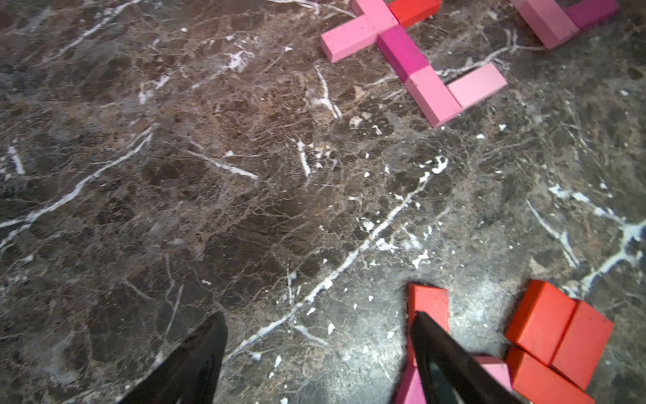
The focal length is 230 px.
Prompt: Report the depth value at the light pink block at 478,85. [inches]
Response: 9.7

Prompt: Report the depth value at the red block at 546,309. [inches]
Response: 7.8

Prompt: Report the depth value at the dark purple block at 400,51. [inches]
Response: 10.1

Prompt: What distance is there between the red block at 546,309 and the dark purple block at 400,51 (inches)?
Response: 10.8

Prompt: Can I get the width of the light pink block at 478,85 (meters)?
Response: 0.032

